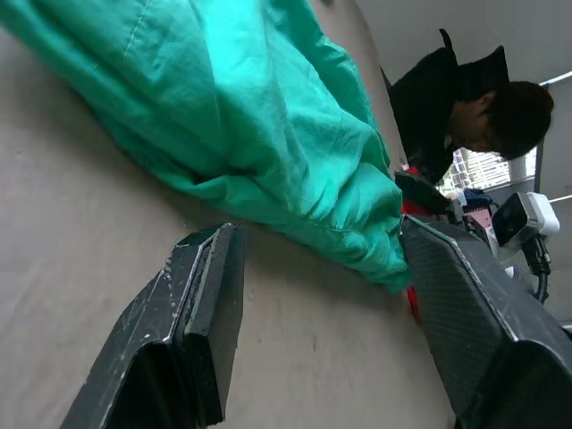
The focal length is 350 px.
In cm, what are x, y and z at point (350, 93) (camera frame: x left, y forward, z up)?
(-5.5, 29.8, 10.2)

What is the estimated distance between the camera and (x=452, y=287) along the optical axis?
0.232ft

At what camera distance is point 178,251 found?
0.08 meters

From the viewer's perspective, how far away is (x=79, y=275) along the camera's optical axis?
0.09m

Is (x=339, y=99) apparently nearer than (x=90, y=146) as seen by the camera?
No

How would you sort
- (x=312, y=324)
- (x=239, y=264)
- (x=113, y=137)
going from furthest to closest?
1. (x=312, y=324)
2. (x=113, y=137)
3. (x=239, y=264)

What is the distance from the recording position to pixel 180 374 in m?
0.06

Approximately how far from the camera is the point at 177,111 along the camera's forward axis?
0.10 metres

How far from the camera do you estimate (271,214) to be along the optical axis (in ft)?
0.50

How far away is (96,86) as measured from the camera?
9.5cm

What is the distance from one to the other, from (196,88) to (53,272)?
0.06m

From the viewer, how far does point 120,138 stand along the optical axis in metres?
0.12

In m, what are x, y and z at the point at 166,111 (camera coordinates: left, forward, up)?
(0.036, 0.104, 0.030)

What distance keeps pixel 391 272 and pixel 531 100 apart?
979mm

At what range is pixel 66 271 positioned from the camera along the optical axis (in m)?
0.09

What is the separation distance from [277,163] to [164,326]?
8.3cm

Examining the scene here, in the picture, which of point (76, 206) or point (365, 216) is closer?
point (76, 206)

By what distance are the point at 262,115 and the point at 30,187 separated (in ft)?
0.23

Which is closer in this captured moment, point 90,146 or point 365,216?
point 90,146

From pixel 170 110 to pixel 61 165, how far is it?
0.04 meters

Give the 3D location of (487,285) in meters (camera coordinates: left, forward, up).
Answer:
(-0.037, 0.064, -0.013)

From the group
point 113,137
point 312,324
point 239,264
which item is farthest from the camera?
point 312,324

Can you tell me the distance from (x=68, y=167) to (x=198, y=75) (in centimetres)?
4.6
